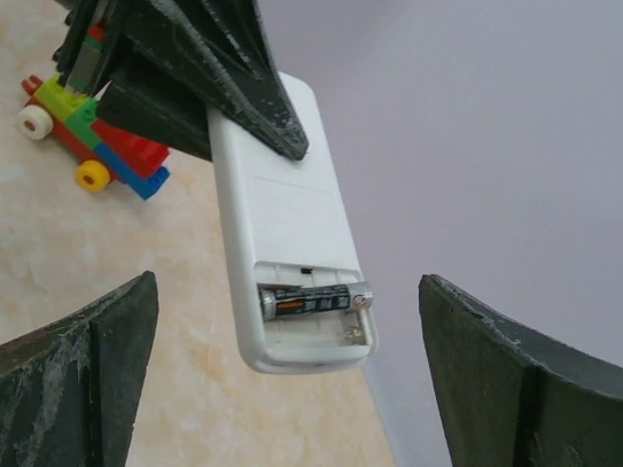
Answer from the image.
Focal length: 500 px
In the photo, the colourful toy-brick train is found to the left of the gripper.
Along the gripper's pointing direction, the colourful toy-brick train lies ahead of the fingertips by 24 centimeters.
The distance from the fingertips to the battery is 2 centimeters.
